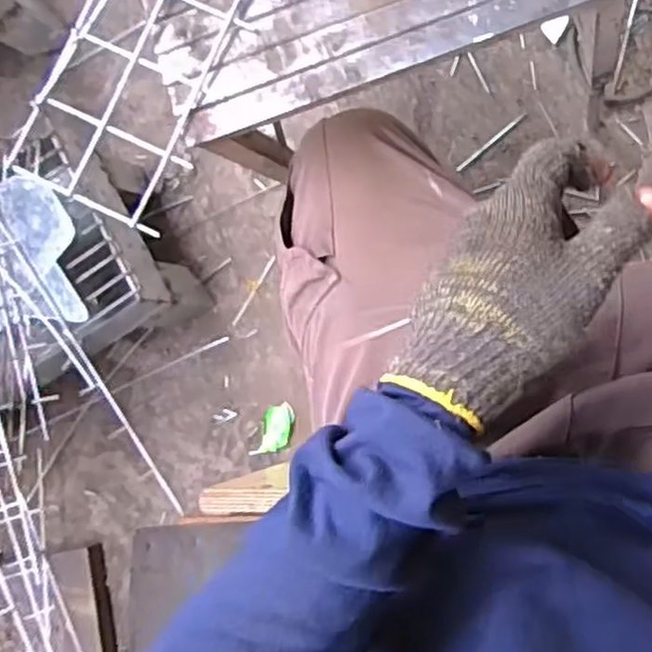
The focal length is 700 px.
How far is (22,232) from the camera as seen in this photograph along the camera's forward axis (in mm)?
846

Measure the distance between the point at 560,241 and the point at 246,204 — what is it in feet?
2.226

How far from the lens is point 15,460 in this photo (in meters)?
0.839

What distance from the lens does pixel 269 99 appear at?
0.531 metres

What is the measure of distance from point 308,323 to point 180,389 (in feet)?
1.563

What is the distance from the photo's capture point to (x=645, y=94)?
79.1 cm

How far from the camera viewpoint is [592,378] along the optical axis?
47.0cm

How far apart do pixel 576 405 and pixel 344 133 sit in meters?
0.294

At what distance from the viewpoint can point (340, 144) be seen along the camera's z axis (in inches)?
22.88

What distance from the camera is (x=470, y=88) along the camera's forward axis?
0.864 metres

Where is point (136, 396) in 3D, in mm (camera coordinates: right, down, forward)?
(-220, 82, 1002)

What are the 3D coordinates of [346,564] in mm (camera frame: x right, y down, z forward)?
(14, 98, 313)

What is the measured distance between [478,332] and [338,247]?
0.804 feet

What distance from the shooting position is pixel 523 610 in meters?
0.319

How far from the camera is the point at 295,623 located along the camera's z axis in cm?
31.4

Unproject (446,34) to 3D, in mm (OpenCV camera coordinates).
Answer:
(89, -211, 484)

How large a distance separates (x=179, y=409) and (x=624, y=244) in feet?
2.473
